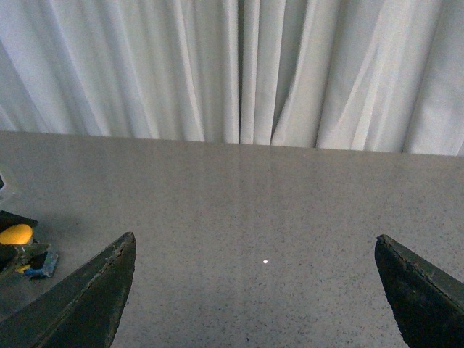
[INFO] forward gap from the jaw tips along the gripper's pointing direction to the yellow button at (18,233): 181 mm.
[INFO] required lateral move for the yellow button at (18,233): Left.
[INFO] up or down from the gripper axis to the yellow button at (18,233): Down.
